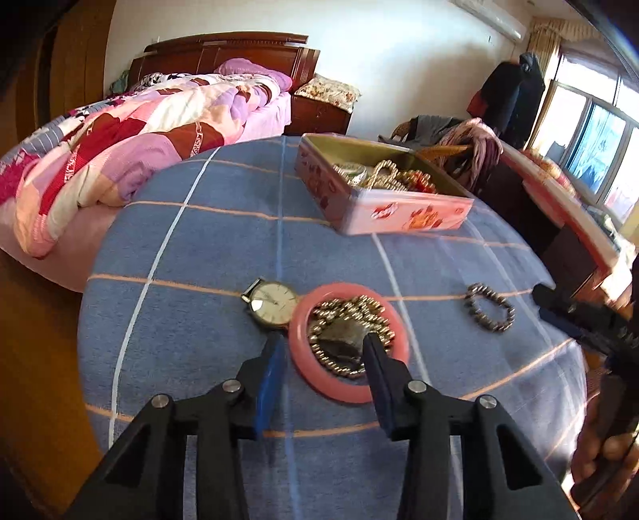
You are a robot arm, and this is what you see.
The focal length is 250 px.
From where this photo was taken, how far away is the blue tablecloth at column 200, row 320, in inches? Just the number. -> 5.1
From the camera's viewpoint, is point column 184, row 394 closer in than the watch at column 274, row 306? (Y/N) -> Y
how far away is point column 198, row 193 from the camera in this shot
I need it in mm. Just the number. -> 207
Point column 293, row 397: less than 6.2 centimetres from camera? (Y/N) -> N
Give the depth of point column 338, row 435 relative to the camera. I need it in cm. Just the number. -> 10.5
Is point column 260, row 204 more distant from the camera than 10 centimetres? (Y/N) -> Y
